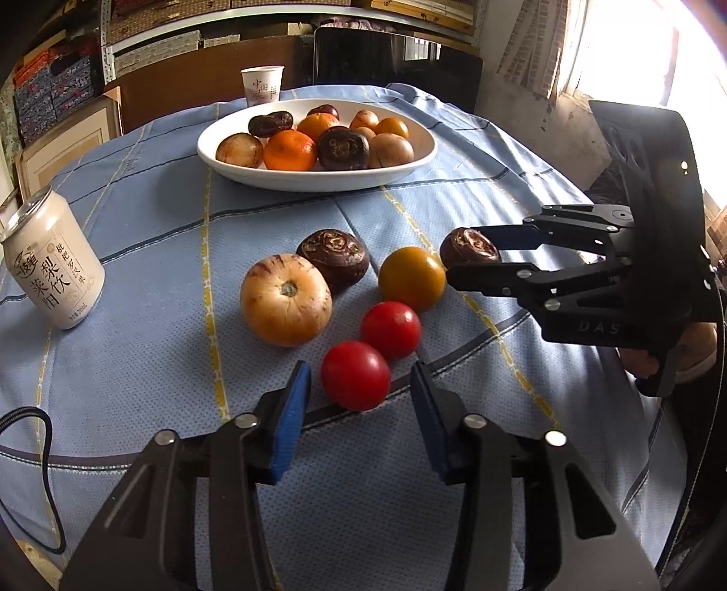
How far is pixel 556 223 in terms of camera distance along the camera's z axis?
14.7cm

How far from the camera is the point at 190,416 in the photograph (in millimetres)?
111

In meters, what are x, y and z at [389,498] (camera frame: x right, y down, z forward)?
(0.013, 0.087, 0.099)

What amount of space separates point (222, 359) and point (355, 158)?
6.98 inches

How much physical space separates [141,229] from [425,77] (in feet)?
4.845

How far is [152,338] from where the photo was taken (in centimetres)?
13.1

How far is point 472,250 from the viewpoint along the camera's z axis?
0.158 m

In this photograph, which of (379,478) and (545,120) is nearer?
(379,478)

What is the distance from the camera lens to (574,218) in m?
0.149

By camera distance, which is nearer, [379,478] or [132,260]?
[379,478]

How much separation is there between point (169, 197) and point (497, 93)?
1.753 metres

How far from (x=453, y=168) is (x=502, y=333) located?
22.9cm

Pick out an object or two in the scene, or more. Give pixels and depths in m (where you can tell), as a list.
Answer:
- pale drink can (50, 268)
- yellow-orange fruit (412, 278): 0.141 m
- dark brown fruit (334, 259): 0.151 m
- paper cup (262, 87): 0.333 m
- pale striped fruit (286, 306): 0.123 m

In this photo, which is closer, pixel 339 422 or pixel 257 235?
pixel 339 422

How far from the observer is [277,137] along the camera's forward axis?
0.635ft

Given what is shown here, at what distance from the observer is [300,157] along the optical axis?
200 millimetres

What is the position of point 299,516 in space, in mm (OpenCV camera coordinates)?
(-25, 92, 90)

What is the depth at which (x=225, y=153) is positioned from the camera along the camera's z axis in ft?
0.634
